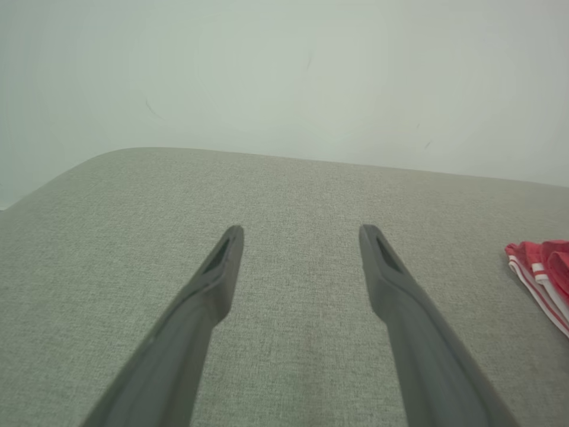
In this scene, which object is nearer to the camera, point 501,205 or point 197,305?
point 197,305

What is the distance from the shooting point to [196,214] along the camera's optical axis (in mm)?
293

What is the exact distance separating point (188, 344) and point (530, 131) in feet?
2.49

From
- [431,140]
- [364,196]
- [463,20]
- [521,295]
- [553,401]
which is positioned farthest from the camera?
[431,140]

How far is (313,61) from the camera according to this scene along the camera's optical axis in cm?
53.8

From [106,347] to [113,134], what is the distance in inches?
22.38

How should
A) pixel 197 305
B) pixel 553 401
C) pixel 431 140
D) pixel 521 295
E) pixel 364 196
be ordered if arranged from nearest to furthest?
pixel 197 305 → pixel 553 401 → pixel 521 295 → pixel 364 196 → pixel 431 140

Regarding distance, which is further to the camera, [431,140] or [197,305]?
[431,140]

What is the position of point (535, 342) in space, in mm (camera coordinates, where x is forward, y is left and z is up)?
(186, -180, -92)

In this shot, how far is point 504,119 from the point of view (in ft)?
1.83

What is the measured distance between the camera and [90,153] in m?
0.65

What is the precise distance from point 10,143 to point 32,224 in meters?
0.53

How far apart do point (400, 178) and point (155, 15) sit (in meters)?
0.51

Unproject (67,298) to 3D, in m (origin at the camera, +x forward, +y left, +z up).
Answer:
(0.208, 0.158, -0.062)

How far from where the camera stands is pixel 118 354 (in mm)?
175

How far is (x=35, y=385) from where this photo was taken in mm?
157

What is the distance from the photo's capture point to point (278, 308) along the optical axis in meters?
0.20

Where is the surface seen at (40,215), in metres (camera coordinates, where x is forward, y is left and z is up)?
(0.295, 0.250, -0.002)

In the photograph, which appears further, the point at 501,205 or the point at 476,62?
the point at 476,62

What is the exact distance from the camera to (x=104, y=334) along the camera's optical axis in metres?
0.18

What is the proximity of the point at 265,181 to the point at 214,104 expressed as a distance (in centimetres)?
30.8

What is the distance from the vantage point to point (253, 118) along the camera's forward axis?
59.5cm

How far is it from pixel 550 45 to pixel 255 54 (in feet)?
1.78
